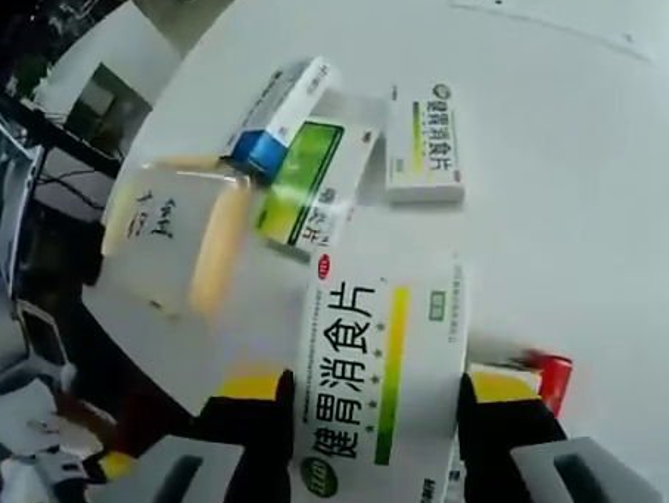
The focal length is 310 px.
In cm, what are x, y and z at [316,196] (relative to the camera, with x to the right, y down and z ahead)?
(-1.6, -4.5, 25.8)

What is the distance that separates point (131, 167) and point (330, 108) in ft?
1.121

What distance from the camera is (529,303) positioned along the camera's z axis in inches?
8.21

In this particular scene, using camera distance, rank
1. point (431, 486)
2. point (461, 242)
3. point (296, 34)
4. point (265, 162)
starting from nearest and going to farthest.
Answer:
point (431, 486)
point (461, 242)
point (265, 162)
point (296, 34)

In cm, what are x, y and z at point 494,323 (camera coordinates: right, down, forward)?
(12.1, 5.7, 21.5)

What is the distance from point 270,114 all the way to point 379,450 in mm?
274

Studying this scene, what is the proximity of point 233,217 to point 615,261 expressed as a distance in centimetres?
35.6

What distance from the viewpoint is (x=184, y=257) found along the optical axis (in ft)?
1.030

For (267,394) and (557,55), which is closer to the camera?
(267,394)

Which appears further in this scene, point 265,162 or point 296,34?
point 296,34

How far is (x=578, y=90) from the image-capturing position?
227 millimetres

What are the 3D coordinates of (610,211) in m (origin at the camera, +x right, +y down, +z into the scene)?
(0.243, -0.033, 0.196)

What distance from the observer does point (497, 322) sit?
0.702ft

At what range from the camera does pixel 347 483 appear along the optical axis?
0.092 metres

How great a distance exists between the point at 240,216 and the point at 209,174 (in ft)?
0.254

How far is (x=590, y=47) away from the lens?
229 millimetres

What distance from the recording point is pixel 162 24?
2.334 metres

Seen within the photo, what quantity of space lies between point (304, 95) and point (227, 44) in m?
0.290

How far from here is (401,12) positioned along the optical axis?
322mm

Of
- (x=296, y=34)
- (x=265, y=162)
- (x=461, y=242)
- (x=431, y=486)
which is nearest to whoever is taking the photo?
(x=431, y=486)

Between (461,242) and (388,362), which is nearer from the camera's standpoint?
(388,362)

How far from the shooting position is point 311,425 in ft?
0.323

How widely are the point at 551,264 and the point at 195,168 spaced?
0.386 meters
